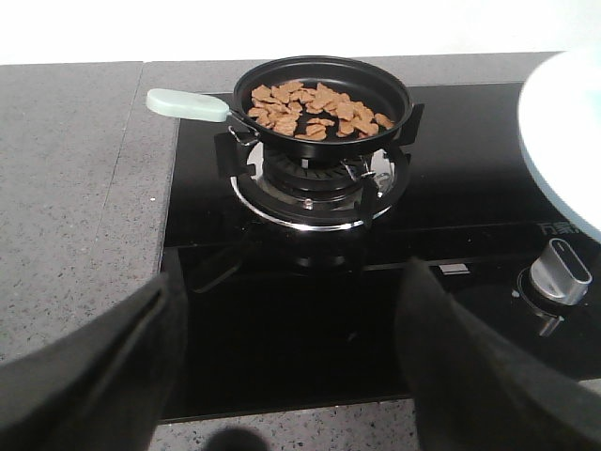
- Between the spot at (281,27) and the spot at (406,200), how far is it? [centimetres]
- roughly 34.0 cm
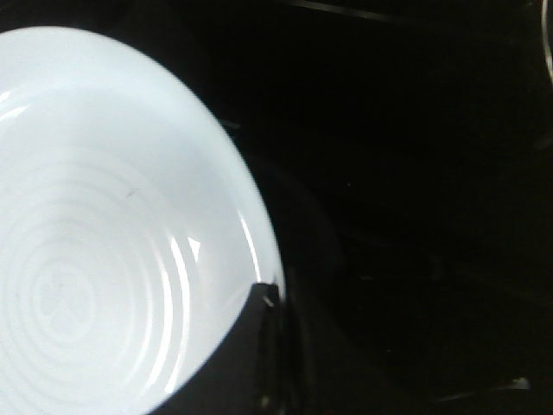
- Between the spot at (123,291) and the spot at (121,313), how far is it? [centimetres]
- roughly 0.7 cm
